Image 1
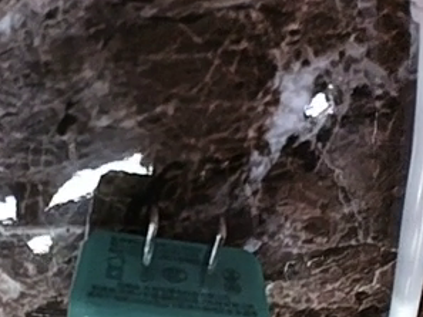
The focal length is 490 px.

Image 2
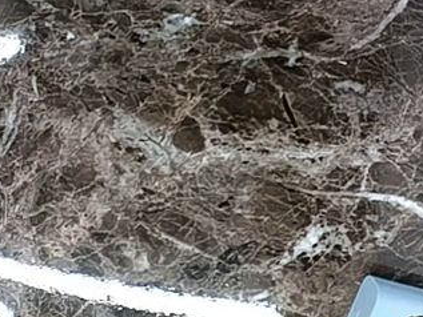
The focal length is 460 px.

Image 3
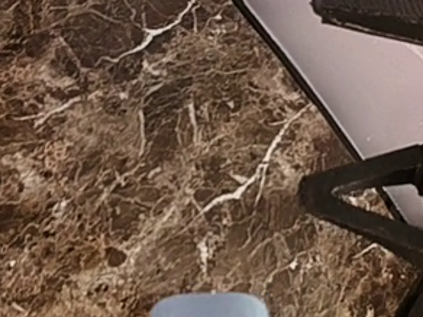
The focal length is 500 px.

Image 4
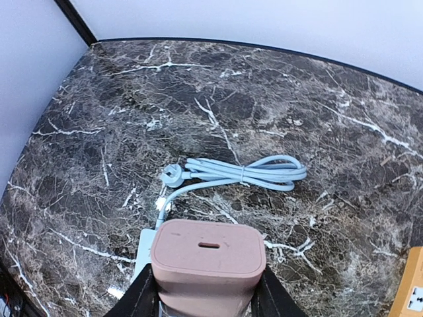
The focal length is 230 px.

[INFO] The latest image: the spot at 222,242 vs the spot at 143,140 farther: the spot at 143,140
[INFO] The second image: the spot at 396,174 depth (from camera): 21.3 centimetres
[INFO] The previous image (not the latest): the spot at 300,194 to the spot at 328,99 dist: 43.9 centimetres
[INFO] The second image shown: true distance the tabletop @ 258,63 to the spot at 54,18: 10.7 centimetres
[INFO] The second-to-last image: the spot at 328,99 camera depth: 62.2 centimetres
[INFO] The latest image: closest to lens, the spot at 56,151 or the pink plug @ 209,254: the pink plug @ 209,254
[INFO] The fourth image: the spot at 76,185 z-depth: 40.5 centimetres
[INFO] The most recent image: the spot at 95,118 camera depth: 46.6 centimetres
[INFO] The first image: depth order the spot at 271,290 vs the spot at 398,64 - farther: the spot at 271,290
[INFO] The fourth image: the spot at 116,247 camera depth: 33.8 centimetres
